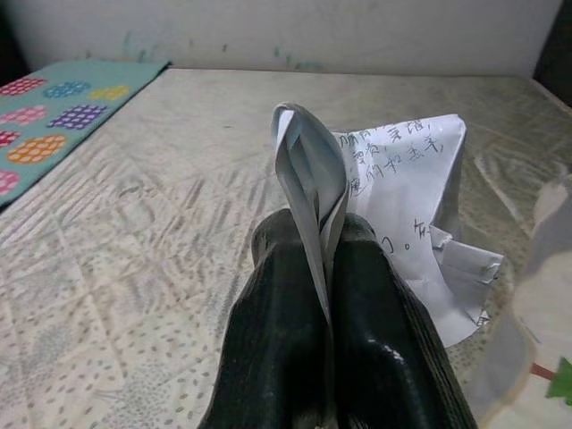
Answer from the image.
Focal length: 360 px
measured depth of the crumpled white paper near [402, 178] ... 114mm
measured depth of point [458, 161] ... 111mm
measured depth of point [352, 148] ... 114mm
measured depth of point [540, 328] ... 338mm
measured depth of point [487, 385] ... 340mm
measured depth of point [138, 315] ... 490mm
